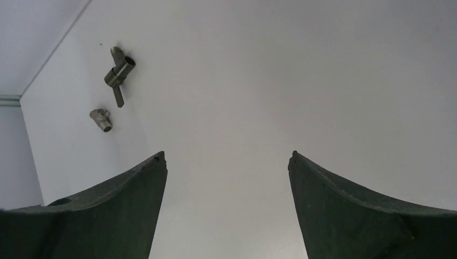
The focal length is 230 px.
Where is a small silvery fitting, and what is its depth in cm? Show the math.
Pixel: (99, 114)
Endpoints: (95, 109), (111, 128)
Span in the image = √((111 - 95)² + (128 - 109)²) = 25 px
Actual span ≈ 4.9 cm
Depth = focal length × actual span / span in the image = 230 × 4.9 / 25 = 45.1 cm
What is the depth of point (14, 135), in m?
0.73
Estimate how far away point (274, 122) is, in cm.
29.9
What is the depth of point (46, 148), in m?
0.65
